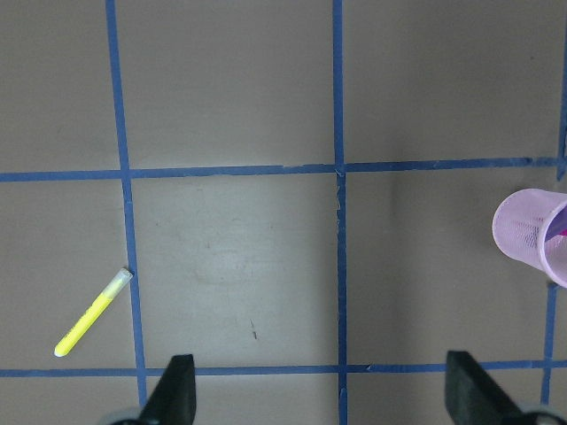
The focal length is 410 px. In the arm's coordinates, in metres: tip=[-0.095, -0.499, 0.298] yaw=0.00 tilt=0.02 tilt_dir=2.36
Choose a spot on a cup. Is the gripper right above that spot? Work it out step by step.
Cup: pixel (531, 232)
Where the gripper would land: (302, 237)
Gap right in the picture ≈ 0.212 m
Gap up in the picture ≈ 0.013 m
Picture right, in the arm's axes = (cos(yaw), sin(yaw)) = (cos(0.00), sin(0.00)) = (1.000, 0.000)
Picture up, in the arm's axes = (-sin(yaw), cos(yaw)) = (0.000, 1.000)
Move = gap right × picture right + gap up × picture up = 0.212 × (1.000, 0.000) + 0.013 × (0.000, 1.000) = (0.212, 0.013) m
New position = tip + move = (-0.095, -0.499) + (0.212, 0.013) = (0.117, -0.486) m
Length of the move = √(0.212² + 0.013²) = 0.212 m
Lined up (within 0.02 m)? 0.212 ≥ 0.02, so no
